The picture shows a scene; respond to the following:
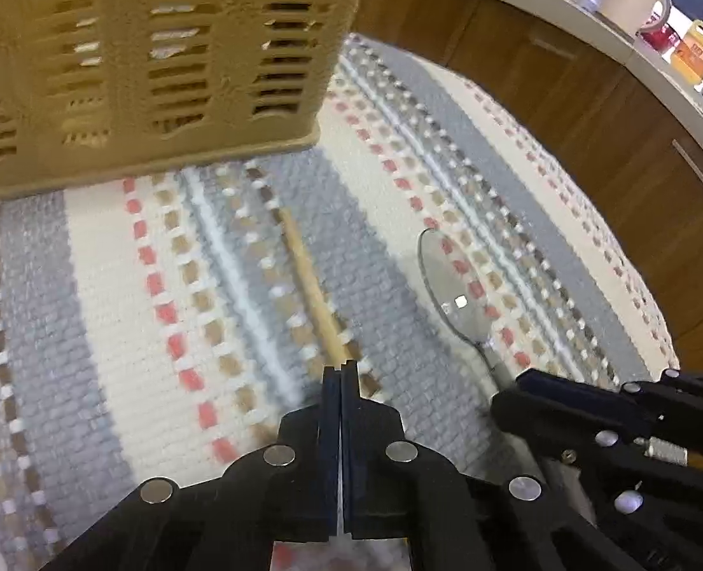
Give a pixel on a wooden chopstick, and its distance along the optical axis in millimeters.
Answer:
(312,285), 150 millimeters

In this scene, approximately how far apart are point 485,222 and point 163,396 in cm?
17.3

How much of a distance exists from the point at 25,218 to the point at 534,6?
617mm

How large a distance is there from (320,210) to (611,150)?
32.77 inches

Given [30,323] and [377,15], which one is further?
[377,15]

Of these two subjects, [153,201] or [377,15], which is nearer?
[153,201]

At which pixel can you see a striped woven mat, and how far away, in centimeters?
[23,304], 10.9 centimeters

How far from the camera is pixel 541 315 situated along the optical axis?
0.592ft

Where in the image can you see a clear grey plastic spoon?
[453, 290]

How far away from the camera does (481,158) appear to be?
23.0 cm

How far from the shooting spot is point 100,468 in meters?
0.10

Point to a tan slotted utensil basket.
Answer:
(139, 18)

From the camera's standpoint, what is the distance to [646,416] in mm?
104

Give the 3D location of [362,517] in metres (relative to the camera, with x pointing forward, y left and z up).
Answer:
(0.068, -0.002, -0.046)

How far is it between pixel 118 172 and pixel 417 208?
142mm

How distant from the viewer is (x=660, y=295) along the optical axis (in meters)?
0.67

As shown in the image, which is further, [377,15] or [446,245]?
[377,15]

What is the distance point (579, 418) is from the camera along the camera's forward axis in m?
0.11

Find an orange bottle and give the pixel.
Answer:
[694,49]

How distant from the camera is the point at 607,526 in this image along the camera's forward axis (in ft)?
0.23

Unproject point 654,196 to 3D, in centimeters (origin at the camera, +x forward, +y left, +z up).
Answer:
(62.8, -64.3, 18.4)

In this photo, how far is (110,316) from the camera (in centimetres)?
12.0
